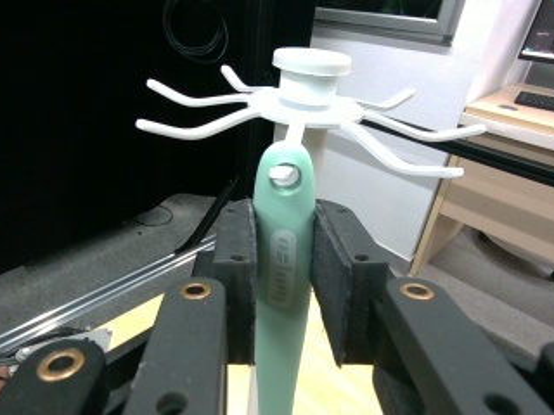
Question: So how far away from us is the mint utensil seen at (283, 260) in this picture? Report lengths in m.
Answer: 0.11 metres

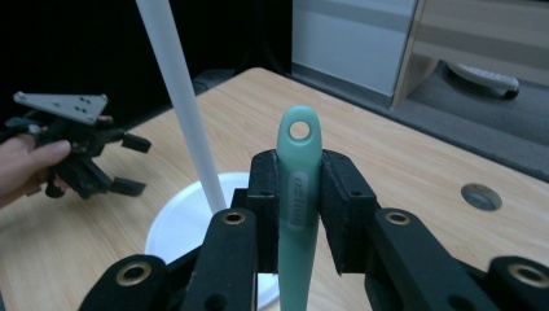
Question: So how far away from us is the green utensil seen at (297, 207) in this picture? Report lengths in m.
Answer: 0.11 metres

